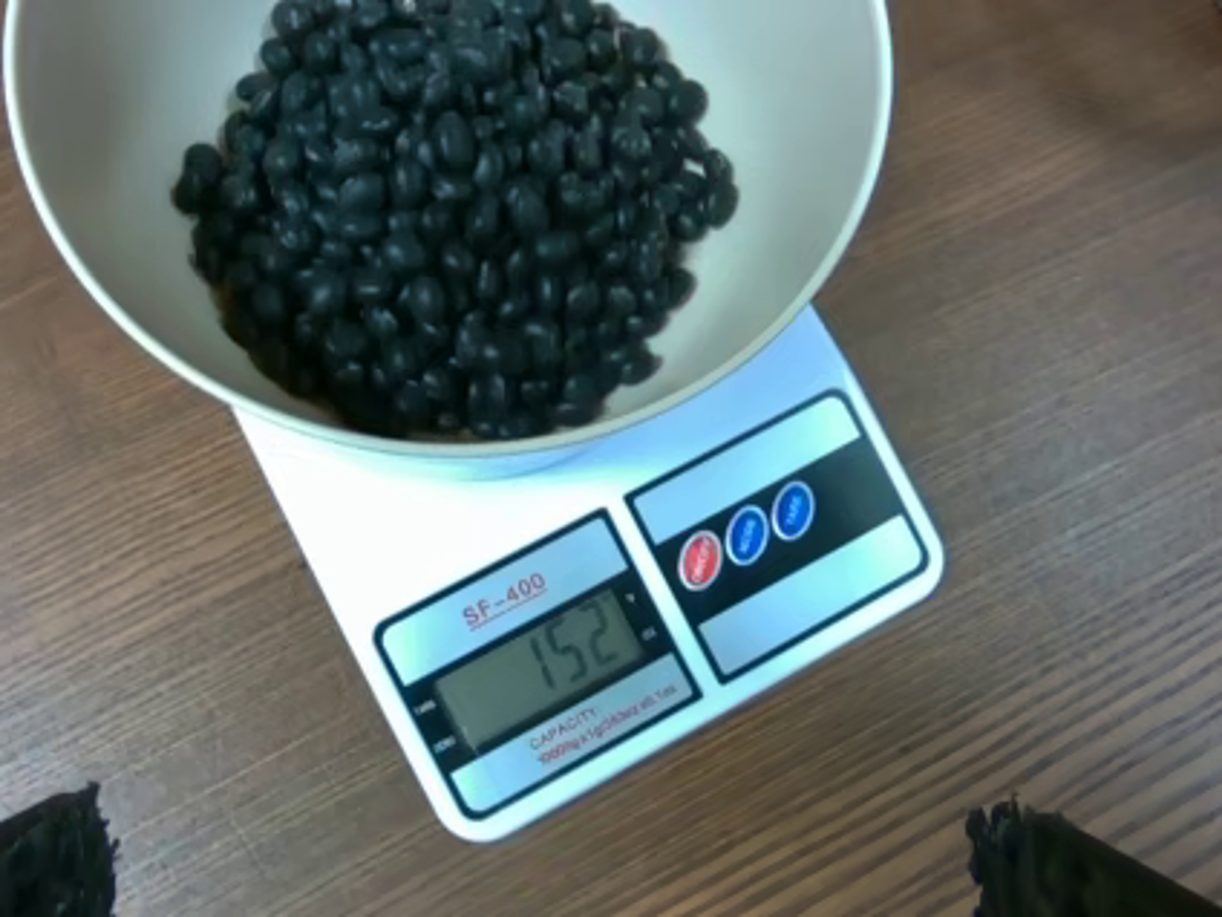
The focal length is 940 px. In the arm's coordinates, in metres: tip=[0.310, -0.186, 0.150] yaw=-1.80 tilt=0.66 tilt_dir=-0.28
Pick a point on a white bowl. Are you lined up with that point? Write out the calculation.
White bowl: pixel (125, 67)
Spot straight below the gripper: (541, 772)
Offset right in the picture ≈ -0.094 m
Offset up in the picture ≈ 0.151 m
Picture right, in the arm's axes = (cos(yaw), sin(yaw)) = (cos(-1.80), sin(-1.80)) = (-0.227, -0.974)
Picture up, in the arm's axes = (-sin(yaw), cos(yaw)) = (0.974, -0.227)
Move = offset right × picture right + offset up × picture up = -0.094 × (-0.227, -0.974) + 0.151 × (0.974, -0.227) = (0.168, 0.057) m
Goal = tip + move = (0.310, -0.186) + (0.168, 0.057) = (0.478, -0.129) m
Distance to move = √(0.168² + 0.057²) = 0.177 m
Lined up (within 0.02 m)? 0.177 ≥ 0.02, so no
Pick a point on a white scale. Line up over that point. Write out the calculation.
White scale: pixel (580, 601)
Spot straight below the gripper: (541, 772)
Offset right in the picture ≈ 0.009 m
Offset up in the picture ≈ 0.043 m
Picture right, in the arm's axes = (cos(yaw), sin(yaw)) = (cos(-1.80), sin(-1.80)) = (-0.227, -0.974)
Picture up, in the arm's axes = (-sin(yaw), cos(yaw)) = (0.974, -0.227)
Move = offset right × picture right + offset up × picture up = 0.009 × (-0.227, -0.974) + 0.043 × (0.974, -0.227) = (0.040, -0.019) m
Goal = tip + move = (0.310, -0.186) + (0.040, -0.019) = (0.350, -0.205) m
Distance to move = √(0.040² + (-0.019)²) = 0.044 m
Lined up before moving (within 0.02 m)? 0.044 ≥ 0.02, so no
